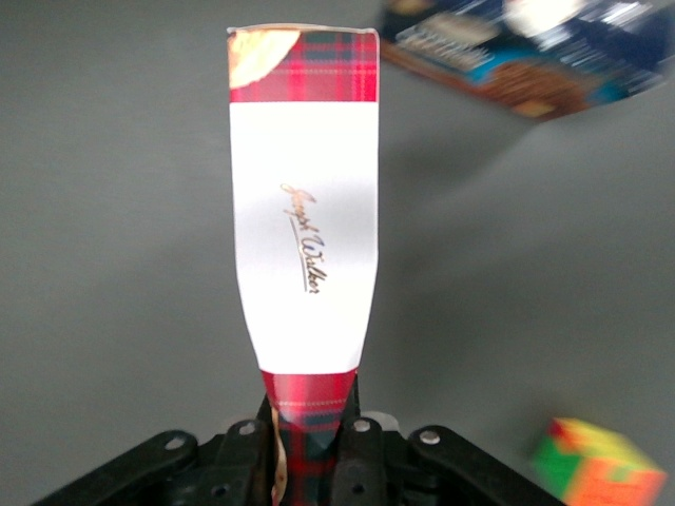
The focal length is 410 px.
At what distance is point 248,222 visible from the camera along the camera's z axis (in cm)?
11.5

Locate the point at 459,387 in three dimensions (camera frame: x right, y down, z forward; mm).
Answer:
(106, 115, 364)

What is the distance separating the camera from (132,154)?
0.315 metres

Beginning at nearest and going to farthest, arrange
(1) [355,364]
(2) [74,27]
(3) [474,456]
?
(3) [474,456] → (1) [355,364] → (2) [74,27]

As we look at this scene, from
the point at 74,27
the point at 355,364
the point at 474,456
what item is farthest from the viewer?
the point at 74,27

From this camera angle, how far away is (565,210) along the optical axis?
33.5 cm

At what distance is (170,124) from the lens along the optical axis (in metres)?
0.309

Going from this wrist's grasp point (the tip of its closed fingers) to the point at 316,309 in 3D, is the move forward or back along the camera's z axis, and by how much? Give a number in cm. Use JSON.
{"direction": "back", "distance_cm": 4.3}

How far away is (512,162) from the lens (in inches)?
12.76

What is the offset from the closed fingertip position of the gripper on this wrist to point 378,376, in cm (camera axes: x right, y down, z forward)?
(4.6, 5.3, 20.1)

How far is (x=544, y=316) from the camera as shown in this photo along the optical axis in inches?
13.81

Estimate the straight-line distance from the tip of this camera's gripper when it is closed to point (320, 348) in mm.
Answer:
49

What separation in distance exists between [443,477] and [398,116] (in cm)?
27.3

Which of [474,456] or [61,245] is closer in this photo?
[474,456]

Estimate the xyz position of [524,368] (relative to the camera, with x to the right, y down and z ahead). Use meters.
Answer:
(0.162, 0.097, 0.359)

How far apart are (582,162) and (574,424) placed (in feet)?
0.769

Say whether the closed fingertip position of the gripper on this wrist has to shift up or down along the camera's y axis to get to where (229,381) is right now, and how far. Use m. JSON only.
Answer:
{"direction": "down", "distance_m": 0.055}

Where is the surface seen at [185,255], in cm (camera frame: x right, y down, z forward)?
(-12.7, -0.2, 33.4)

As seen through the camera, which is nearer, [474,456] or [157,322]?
[474,456]

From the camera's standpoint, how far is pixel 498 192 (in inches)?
12.94

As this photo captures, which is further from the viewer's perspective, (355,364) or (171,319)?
(171,319)

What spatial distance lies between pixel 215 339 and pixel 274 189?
0.880 ft

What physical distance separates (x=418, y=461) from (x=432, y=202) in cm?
25.1

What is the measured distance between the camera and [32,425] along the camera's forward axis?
360 millimetres

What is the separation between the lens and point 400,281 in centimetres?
34.8

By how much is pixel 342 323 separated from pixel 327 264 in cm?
1.8

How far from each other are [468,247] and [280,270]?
0.252 meters
